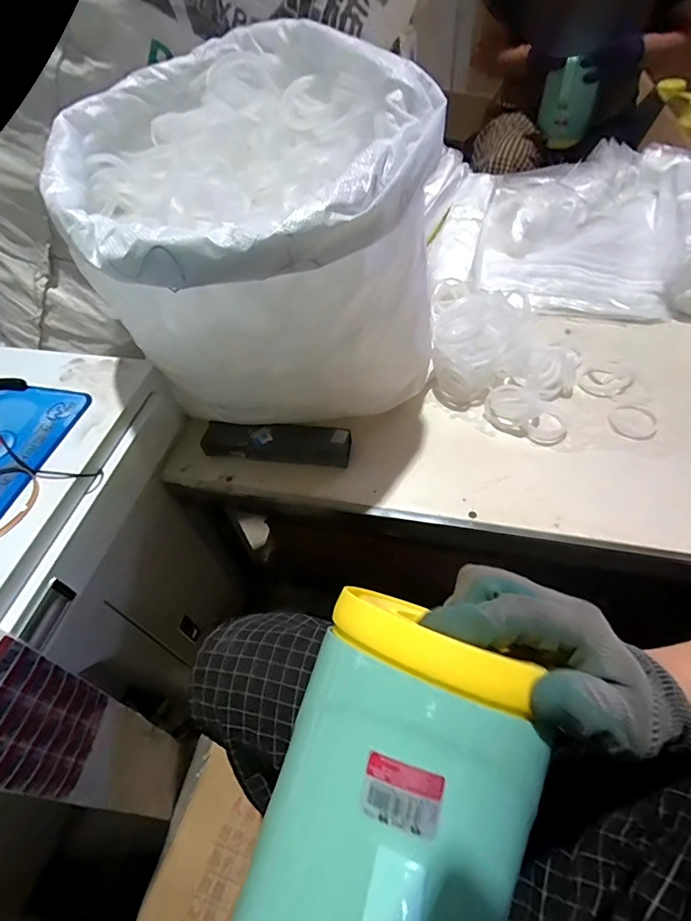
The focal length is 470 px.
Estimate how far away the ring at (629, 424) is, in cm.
66.9
